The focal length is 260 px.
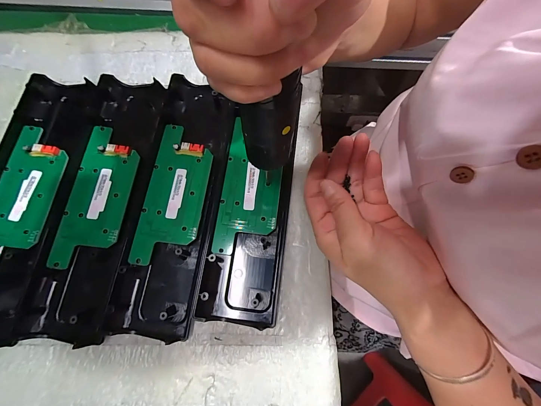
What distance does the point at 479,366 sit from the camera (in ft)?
0.575

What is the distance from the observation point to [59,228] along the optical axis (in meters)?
0.231

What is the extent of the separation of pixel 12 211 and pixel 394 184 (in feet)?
1.150

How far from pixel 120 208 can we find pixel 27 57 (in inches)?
8.88

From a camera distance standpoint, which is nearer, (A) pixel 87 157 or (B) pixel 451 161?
(B) pixel 451 161

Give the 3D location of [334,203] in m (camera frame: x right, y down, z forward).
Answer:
(0.050, 0.000, 0.201)

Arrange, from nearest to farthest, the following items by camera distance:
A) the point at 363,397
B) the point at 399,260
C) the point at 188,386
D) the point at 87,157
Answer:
the point at 399,260
the point at 188,386
the point at 87,157
the point at 363,397

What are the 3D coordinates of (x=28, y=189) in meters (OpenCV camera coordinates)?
(-0.225, -0.013, 0.238)

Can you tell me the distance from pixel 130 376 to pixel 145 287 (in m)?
0.069

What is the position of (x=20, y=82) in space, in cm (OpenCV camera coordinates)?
(-27.3, -13.2, 28.0)

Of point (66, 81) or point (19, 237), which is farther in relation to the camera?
point (66, 81)

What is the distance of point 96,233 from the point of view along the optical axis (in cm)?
22.9

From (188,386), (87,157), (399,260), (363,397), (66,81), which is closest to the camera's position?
(399,260)

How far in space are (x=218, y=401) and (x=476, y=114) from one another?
0.267 meters

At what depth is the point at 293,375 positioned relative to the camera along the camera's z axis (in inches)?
8.26

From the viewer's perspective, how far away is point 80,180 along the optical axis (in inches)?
9.54

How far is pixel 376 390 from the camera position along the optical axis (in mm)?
779

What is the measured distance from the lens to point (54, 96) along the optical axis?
27.2 cm

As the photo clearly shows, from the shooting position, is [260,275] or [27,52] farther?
[27,52]

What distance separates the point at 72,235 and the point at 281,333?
0.669 ft

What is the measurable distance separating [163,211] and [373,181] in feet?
0.611

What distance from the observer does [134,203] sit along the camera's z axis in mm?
239

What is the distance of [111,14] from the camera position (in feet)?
1.058
